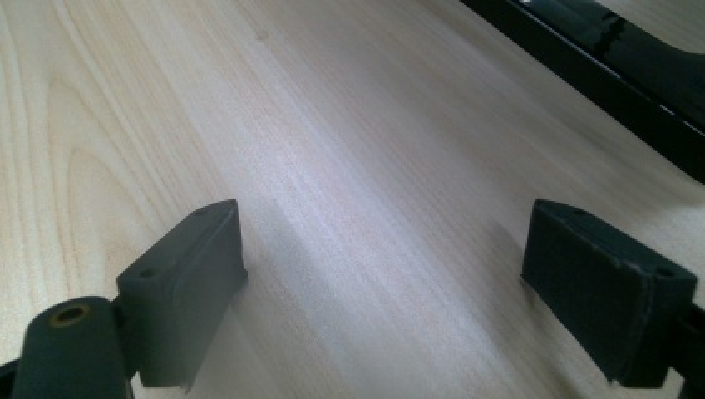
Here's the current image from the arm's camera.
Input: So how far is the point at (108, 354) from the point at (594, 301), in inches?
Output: Around 3.2in, point to point.
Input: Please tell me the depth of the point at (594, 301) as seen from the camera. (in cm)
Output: Roughly 6.8cm.
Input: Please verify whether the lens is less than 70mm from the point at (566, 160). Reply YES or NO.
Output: NO
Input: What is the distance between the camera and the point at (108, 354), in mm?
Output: 47mm, roughly.
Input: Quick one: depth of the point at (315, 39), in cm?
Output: Its depth is about 15.0cm.
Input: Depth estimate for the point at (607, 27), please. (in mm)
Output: About 133mm from the camera.
